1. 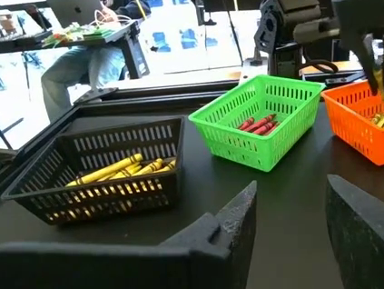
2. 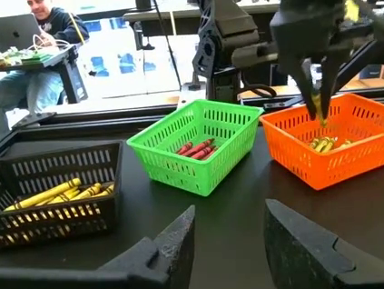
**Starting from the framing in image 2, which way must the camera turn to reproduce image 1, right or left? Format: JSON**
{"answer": "left"}

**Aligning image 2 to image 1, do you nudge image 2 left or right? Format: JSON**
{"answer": "right"}

